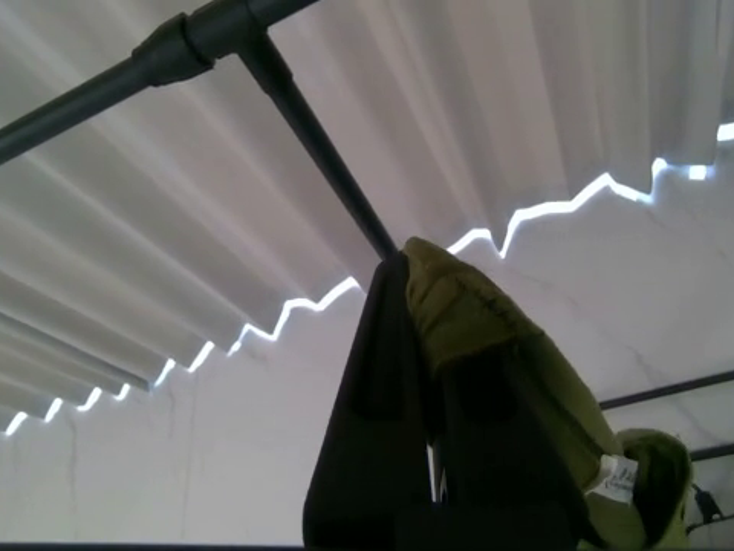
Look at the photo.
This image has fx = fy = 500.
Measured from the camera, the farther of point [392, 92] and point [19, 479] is point [19, 479].
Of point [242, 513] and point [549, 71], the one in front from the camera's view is point [549, 71].
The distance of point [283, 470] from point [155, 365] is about 0.66 metres.
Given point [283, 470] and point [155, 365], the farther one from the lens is point [155, 365].
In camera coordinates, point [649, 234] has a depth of 1.28 metres.
